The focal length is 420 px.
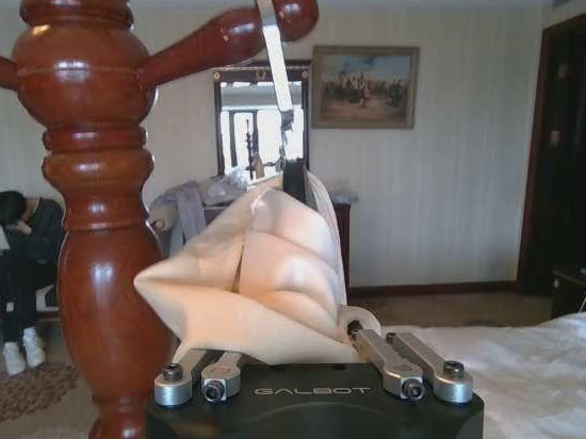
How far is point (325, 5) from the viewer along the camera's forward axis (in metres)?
3.167

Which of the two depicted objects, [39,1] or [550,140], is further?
[550,140]

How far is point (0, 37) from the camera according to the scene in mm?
2995

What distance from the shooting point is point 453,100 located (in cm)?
340.1

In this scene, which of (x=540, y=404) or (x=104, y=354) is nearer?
(x=104, y=354)

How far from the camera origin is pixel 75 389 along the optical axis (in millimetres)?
2235

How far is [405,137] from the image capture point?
134.61 inches

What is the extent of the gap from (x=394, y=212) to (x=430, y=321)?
918 millimetres

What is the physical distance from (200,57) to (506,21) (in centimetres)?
378.5

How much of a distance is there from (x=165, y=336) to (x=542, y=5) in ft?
13.146

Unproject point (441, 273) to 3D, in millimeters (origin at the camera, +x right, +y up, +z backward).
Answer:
(1281, -466, -3656)

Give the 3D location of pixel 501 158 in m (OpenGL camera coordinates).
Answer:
(1.712, 0.503, -3.520)

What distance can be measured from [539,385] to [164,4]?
126.73 inches

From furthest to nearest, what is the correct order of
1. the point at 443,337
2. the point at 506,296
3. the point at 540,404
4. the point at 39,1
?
the point at 506,296 > the point at 443,337 > the point at 540,404 > the point at 39,1

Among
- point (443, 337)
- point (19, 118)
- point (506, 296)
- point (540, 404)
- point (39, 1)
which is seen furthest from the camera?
point (506, 296)

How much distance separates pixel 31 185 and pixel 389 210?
9.438 feet

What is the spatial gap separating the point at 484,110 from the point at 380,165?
3.062ft

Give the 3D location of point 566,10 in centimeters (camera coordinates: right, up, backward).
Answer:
(194.6, 149.2, -309.1)

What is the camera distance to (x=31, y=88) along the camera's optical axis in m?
0.248

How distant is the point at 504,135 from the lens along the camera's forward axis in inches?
137.33

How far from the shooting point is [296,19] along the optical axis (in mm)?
242

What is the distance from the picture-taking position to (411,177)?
11.428 ft

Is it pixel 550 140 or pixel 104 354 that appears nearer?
pixel 104 354
